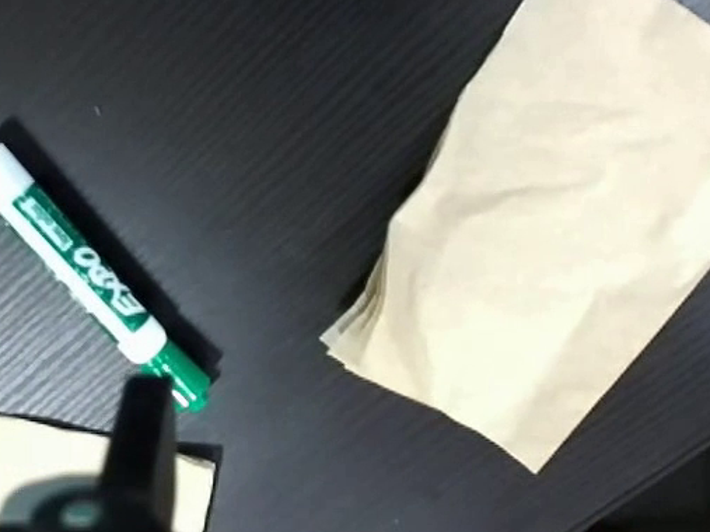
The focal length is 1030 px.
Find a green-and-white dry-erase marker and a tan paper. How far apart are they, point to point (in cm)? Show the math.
Green-and-white dry-erase marker: at (2, 181), depth ≈ 35.5 cm
Tan paper: at (630, 125), depth ≈ 34.7 cm
Gap in the image plane ≈ 21.5 cm
Depth gap = 35.5 - 34.7 = 0.8 cm
Total distance = √(gap in the image plane² + depth gap²) = √(21.5² + 0.8²) = 21.5 cm
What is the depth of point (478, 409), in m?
0.391
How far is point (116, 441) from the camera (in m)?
0.134
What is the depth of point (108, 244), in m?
0.378
